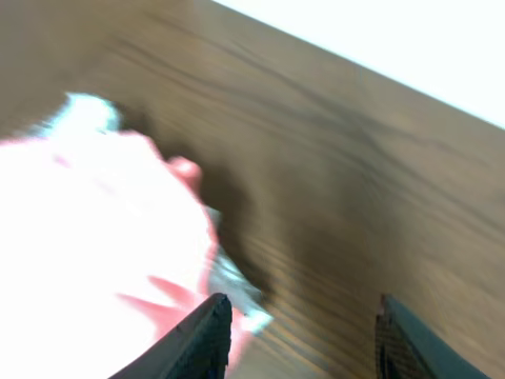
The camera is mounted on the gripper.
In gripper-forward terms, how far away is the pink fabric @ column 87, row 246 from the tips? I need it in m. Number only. 0.090
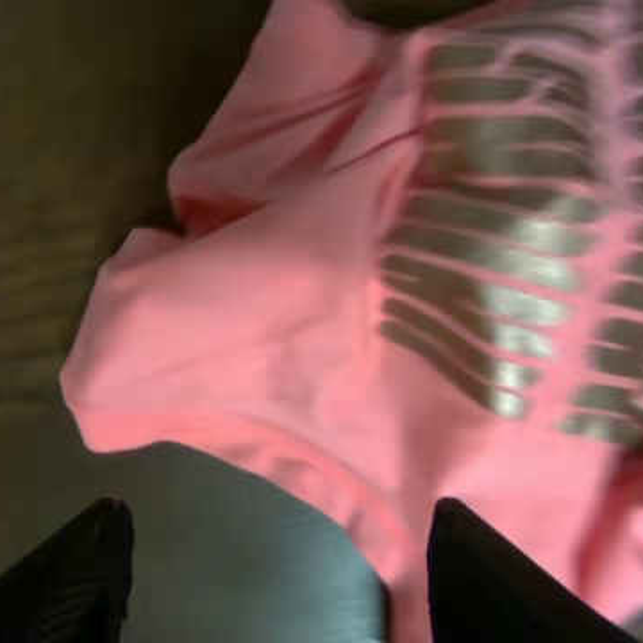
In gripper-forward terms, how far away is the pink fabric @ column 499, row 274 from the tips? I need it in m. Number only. 0.106
